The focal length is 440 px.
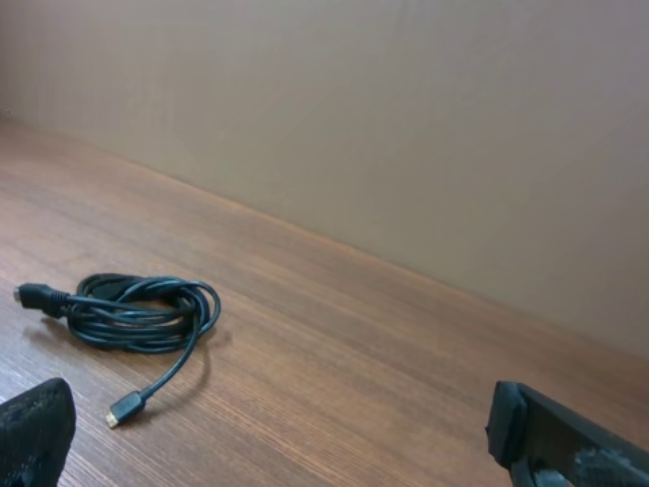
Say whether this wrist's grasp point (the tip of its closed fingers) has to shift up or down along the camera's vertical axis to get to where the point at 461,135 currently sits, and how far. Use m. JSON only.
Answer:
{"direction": "up", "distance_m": 0.171}

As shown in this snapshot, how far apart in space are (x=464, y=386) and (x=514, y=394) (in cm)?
36.6

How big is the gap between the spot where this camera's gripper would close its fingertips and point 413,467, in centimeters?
27.7

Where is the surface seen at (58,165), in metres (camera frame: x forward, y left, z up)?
(0.685, 0.438, 0.128)

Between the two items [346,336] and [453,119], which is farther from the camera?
[453,119]

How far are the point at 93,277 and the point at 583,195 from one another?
54.7 cm

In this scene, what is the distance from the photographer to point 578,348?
1.811ft

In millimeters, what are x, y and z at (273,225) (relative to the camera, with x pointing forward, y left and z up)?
(670, 79, 28)

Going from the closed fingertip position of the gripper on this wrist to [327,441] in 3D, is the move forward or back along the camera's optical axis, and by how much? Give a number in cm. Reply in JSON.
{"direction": "forward", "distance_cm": 23.4}

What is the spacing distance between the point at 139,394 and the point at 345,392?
16.9cm

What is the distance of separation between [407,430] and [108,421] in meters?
0.228

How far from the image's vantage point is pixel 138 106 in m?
0.744

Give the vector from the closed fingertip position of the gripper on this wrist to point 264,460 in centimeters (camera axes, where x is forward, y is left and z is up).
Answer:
(20.5, 3.4, -11.5)

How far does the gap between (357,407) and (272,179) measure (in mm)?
414

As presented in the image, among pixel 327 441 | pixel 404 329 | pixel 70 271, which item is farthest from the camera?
pixel 404 329

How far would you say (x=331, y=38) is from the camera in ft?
1.935

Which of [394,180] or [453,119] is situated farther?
[394,180]

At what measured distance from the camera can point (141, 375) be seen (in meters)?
0.336

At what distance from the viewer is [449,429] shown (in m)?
0.373

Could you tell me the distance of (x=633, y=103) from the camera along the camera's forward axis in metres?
0.494

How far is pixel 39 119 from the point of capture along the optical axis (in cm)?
84.5

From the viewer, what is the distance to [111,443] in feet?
0.915

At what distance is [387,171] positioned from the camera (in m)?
0.617

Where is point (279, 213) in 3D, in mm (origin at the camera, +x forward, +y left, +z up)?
(704, 74, 49)

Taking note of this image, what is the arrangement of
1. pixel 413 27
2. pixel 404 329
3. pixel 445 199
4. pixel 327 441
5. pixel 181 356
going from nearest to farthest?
pixel 327 441 < pixel 181 356 < pixel 404 329 < pixel 413 27 < pixel 445 199

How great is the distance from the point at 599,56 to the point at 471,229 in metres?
0.235

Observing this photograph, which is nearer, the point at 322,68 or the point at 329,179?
the point at 322,68
